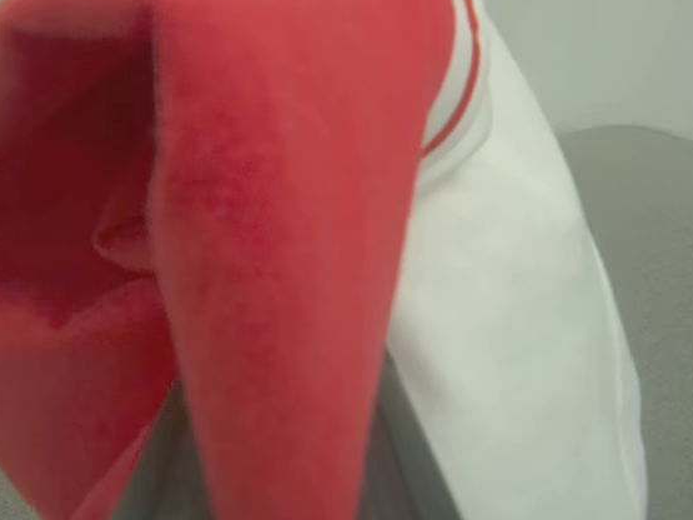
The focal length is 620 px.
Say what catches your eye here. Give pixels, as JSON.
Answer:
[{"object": "red garment", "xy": [212, 215]}]

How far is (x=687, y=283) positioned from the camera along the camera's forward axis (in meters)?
0.510

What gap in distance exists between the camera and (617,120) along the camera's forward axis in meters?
0.768

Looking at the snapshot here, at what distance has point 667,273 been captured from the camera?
0.518m

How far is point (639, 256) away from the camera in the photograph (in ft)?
1.740
